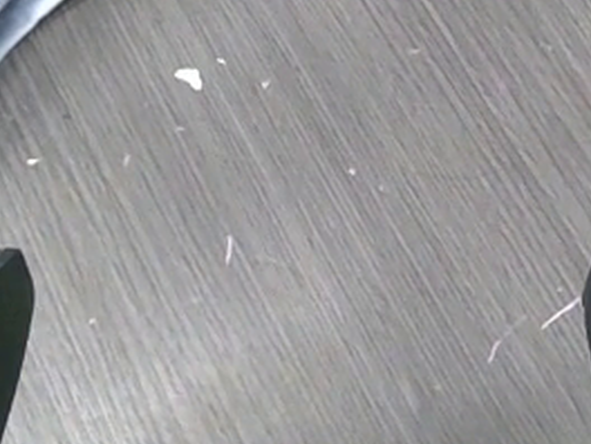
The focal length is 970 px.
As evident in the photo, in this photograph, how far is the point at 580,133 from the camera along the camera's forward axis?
0.343 m

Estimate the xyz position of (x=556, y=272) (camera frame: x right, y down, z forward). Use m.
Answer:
(0.089, 0.017, 0.331)

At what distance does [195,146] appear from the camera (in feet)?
1.130

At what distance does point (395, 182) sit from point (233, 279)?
0.065m

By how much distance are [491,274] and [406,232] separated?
32 mm

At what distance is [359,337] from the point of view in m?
0.328

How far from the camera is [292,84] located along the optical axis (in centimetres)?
35.0

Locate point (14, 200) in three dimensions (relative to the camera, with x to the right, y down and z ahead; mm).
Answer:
(-98, -8, 341)

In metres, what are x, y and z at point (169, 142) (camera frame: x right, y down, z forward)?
(-0.045, -0.029, 0.345)

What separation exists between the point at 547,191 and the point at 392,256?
6.0 cm

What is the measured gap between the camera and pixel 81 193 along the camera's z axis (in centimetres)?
34.1

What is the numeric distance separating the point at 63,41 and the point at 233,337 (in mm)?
126

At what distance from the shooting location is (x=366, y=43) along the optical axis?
13.87 inches

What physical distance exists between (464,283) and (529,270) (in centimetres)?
2.3

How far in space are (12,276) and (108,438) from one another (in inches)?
7.33

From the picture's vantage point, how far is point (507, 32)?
0.353 metres

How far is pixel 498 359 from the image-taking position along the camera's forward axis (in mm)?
325

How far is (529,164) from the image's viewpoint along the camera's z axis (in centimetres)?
34.0
